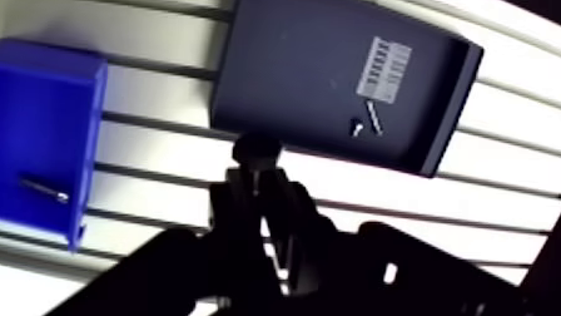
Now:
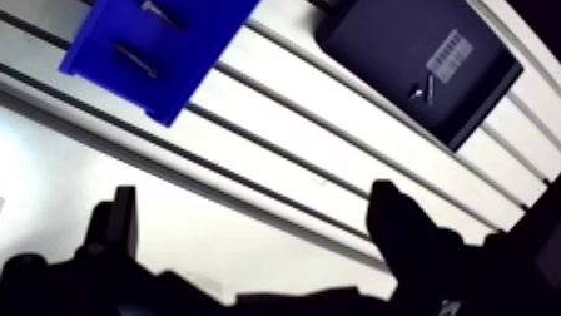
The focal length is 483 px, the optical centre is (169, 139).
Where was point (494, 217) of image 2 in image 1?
[523, 221]
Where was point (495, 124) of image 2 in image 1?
[481, 121]
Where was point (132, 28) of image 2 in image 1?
[29, 160]
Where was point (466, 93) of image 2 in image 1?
[425, 103]
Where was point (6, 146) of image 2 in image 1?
out of view
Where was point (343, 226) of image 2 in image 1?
hidden
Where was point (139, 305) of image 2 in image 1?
on the gripper
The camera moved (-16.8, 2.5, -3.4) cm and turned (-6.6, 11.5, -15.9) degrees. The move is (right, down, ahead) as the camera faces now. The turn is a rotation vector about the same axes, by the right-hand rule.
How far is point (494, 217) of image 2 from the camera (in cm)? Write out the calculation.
Match in image 1: (523, 221)
Lens distortion: too large to triangulate
Estimated depth ≈ 54.6 cm
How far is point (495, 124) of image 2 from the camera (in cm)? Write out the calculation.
Match in image 1: (481, 121)
Lens distortion: too large to triangulate
Estimated depth ≈ 47.1 cm
